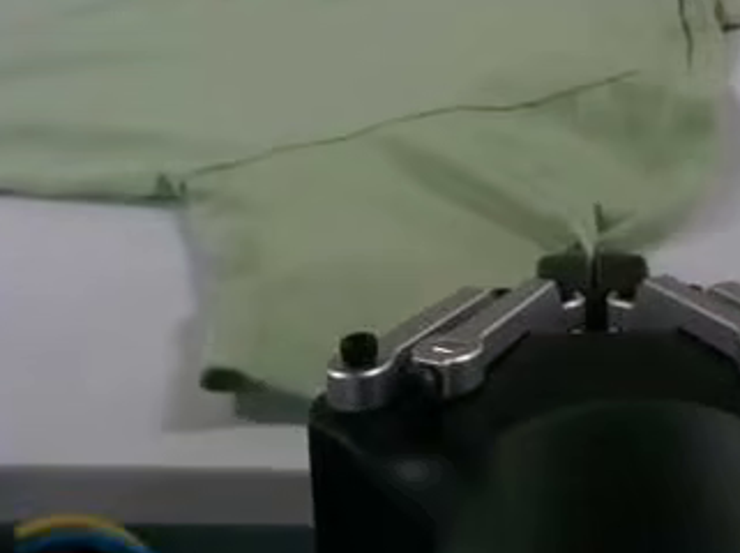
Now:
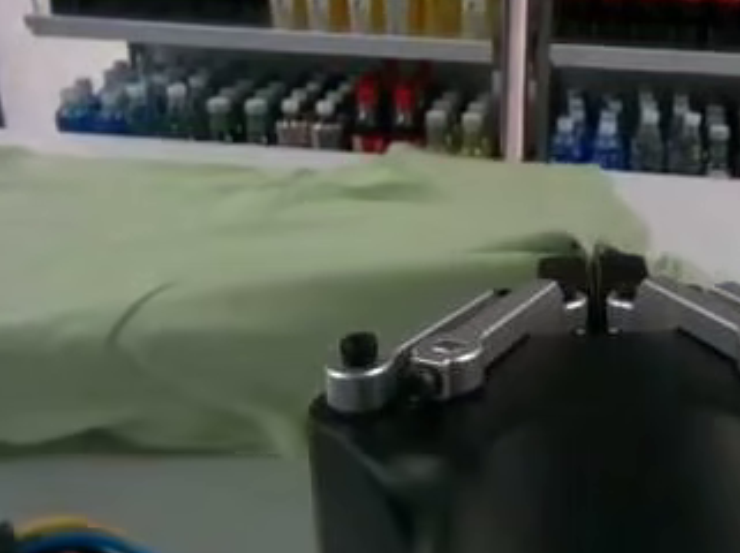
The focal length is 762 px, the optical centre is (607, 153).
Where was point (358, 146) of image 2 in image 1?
out of view
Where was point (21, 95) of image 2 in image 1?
out of view
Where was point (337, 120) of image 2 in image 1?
out of view
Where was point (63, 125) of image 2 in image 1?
out of view
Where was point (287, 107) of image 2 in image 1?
out of view
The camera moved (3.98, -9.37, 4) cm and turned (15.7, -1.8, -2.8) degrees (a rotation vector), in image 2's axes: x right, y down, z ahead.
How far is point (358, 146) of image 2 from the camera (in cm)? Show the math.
In image 1: out of view, so can't triangulate
Depth: about 148.7 cm
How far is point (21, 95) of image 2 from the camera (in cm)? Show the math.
In image 1: out of view, so can't triangulate
Depth: about 220.8 cm
